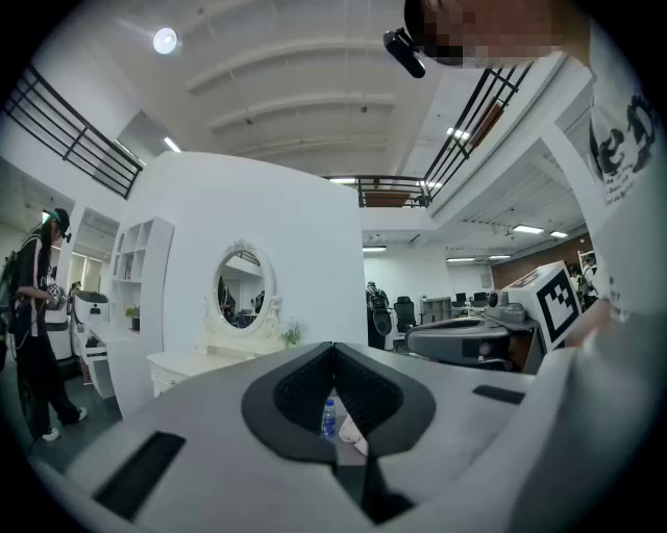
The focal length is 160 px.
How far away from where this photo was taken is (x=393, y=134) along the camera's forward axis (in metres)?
3.797

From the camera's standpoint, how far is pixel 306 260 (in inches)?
44.44

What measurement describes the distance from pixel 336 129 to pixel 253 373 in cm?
560.1

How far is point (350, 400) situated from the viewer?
0.081 meters

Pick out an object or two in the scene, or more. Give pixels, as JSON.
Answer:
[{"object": "table", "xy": [193, 365]}]

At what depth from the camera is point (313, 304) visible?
1058mm

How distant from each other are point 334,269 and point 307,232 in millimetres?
347

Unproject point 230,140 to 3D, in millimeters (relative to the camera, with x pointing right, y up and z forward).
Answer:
(-3204, 3928, 3600)

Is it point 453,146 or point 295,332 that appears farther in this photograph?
point 453,146

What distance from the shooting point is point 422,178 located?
316.9 centimetres

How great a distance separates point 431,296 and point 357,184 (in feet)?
11.774

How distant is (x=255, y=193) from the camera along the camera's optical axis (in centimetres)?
127.1

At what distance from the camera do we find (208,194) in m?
1.276

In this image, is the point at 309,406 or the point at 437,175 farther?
the point at 437,175

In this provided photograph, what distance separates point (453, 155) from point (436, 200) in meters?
0.962

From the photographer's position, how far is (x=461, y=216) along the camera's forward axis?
2.339 meters

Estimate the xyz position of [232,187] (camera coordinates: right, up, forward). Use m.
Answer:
(-0.982, 0.760, 1.290)

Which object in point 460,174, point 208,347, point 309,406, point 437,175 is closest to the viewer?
point 309,406
